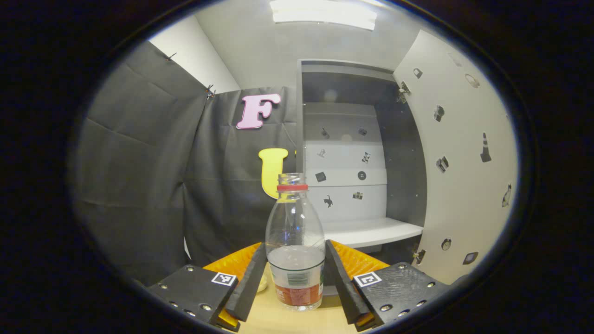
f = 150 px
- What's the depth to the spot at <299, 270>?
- It's 9.3 cm away.
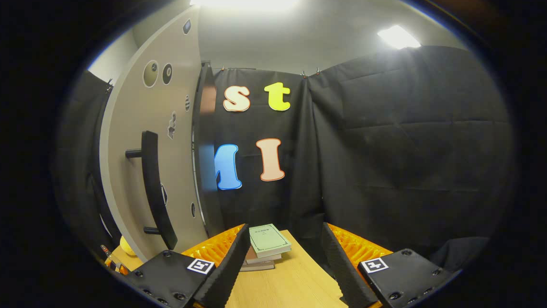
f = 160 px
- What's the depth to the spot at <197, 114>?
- It's 37.6 cm away.
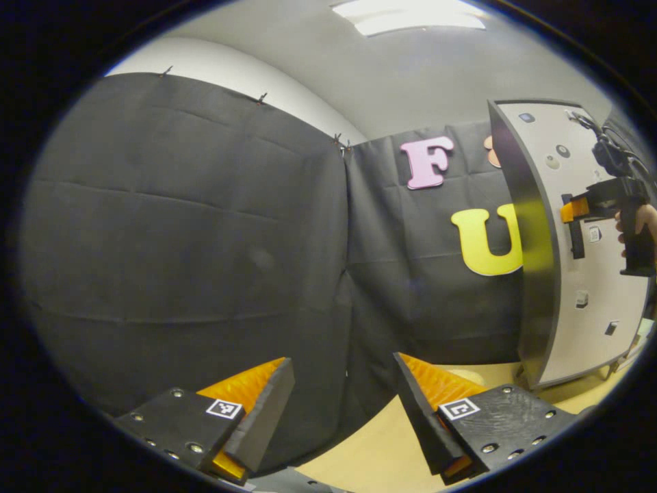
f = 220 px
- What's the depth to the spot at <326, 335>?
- It's 89.4 cm away.
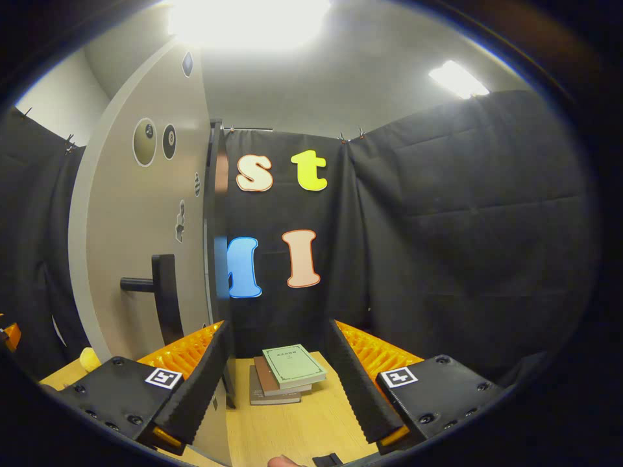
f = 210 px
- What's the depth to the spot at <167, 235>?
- It's 17.4 cm away.
